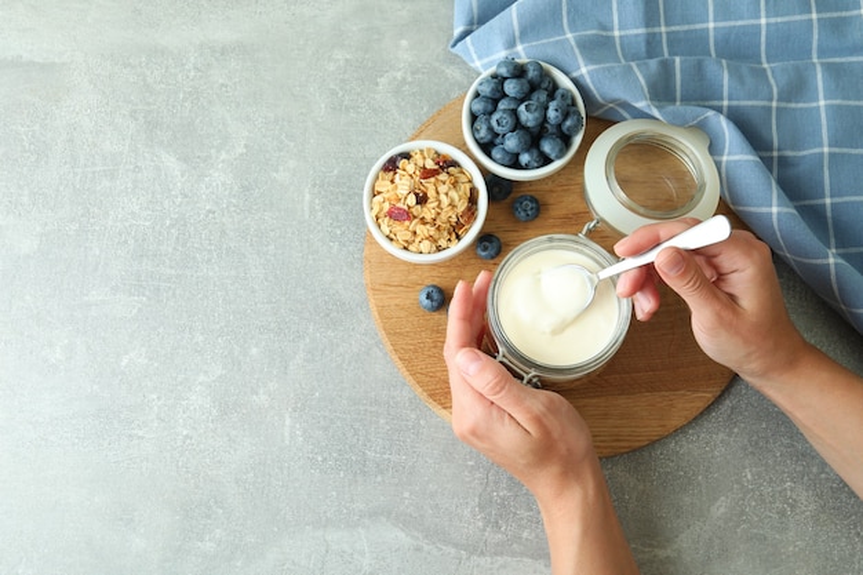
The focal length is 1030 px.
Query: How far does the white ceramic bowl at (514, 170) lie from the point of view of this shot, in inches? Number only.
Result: 29.0
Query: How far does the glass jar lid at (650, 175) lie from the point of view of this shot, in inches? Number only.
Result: 29.7
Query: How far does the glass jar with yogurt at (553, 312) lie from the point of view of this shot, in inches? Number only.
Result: 27.8
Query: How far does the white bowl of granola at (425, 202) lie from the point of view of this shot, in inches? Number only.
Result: 28.9
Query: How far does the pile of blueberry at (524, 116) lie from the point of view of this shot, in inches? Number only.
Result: 28.3
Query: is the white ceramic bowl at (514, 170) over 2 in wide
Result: Yep
